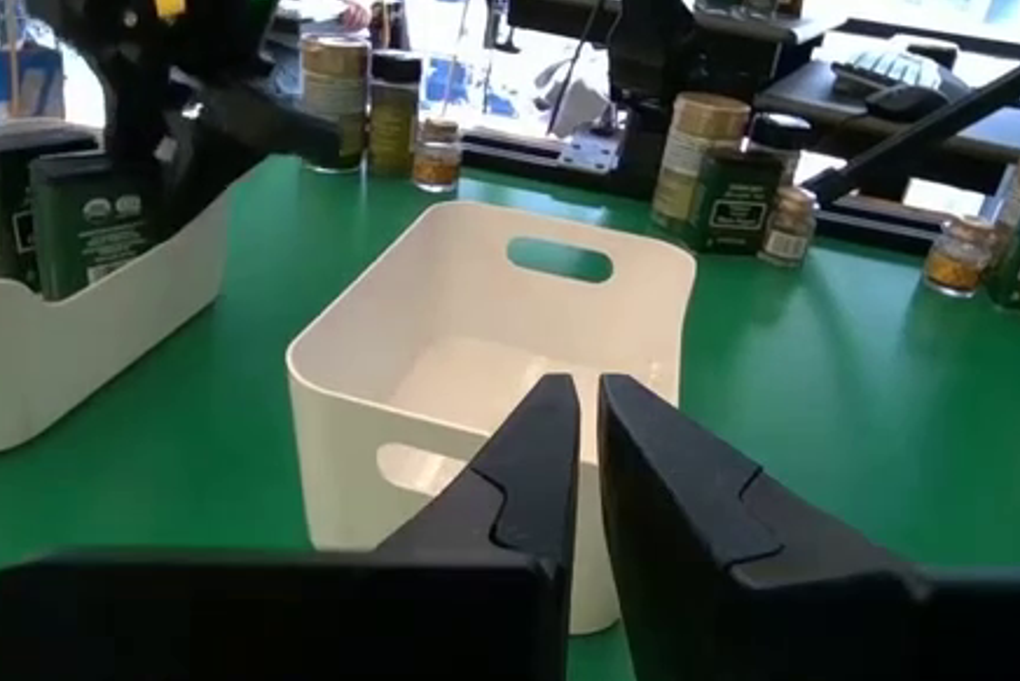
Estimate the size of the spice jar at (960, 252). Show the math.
Physical size ≈ 6.4 cm
Opposite edges: (945, 293), (975, 217)
Size in pixels = √((975 − 945)² + (293 − 217)²) = 82 px
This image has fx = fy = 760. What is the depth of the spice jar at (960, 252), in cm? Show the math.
Distance from the camera = focal length × physical size ÷ size in pixels = 760 × 6.4 ÷ 82 = 59.3 cm
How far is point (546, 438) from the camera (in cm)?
8.1
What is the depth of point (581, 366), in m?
0.429
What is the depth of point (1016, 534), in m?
0.346
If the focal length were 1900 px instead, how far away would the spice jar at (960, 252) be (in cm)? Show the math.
Distance from the camera = focal length × physical size ÷ size in pixels = 1900 × 6.4 ÷ 82 = 148.3 cm
